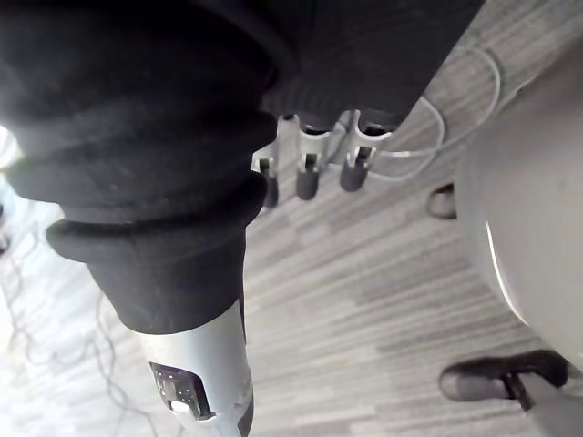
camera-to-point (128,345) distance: 1.06 m
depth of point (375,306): 0.63 m
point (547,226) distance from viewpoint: 0.13 m
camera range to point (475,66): 0.52 m
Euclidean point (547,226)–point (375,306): 0.54 m
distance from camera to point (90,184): 0.04 m
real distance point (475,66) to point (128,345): 1.33 m
